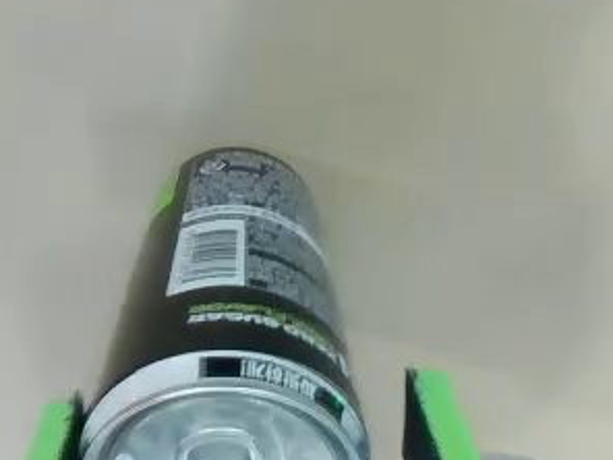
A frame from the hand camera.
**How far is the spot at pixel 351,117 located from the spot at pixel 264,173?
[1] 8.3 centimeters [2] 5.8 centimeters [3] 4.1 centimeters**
3

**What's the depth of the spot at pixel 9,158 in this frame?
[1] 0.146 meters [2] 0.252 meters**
2

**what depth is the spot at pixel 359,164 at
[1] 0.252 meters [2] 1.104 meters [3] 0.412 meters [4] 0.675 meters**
1

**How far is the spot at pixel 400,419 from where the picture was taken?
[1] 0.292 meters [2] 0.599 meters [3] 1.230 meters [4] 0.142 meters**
1

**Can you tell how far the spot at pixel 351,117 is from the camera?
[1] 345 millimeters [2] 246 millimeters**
2

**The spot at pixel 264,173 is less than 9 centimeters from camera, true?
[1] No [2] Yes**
1

